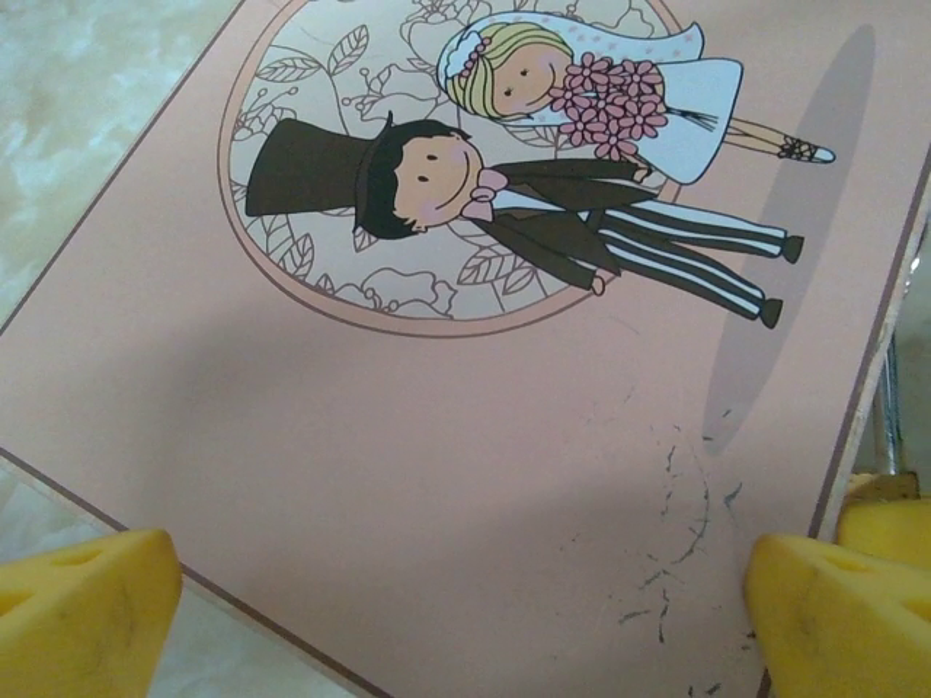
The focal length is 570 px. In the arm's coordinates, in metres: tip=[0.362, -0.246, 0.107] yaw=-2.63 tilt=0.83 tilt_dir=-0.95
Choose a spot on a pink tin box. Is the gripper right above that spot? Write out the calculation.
Pink tin box: at (437, 496)
Spot straight below the gripper: (467, 564)
Offset right in the picture ≈ -0.006 m
Offset up in the picture ≈ 0.011 m
Picture right, in the arm's axes = (cos(yaw), sin(yaw)) = (cos(-2.63), sin(-2.63)) = (-0.872, -0.490)
Picture up, in the arm's axes = (-sin(yaw), cos(yaw)) = (0.490, -0.872)
Move = offset right × picture right + offset up × picture up = -0.006 × (-0.872, -0.490) + 0.011 × (0.490, -0.872) = (0.011, -0.007) m
Goal = tip + move = (0.362, -0.246) + (0.011, -0.007) = (0.373, -0.253) m
Distance to move = √(0.011² + (-0.007)²) = 0.013 m
Lined up (within 0.02 m)? 0.013 < 0.02, so yes
